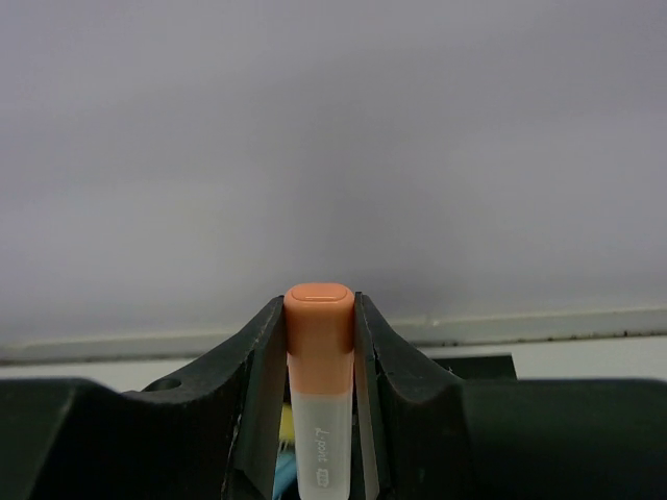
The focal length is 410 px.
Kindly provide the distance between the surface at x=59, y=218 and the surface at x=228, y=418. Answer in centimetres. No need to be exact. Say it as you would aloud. forty-one centimetres
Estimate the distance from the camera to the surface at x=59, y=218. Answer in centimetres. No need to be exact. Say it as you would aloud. thirty-nine centimetres
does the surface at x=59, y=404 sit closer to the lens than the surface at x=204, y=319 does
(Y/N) Y
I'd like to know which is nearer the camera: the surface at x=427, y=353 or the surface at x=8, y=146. the surface at x=8, y=146
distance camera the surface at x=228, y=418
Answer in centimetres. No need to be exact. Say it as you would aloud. seven centimetres
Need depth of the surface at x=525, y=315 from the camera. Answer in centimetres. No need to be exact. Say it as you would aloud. forty-three centimetres
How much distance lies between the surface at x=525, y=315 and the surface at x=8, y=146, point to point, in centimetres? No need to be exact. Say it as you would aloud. fifty-one centimetres
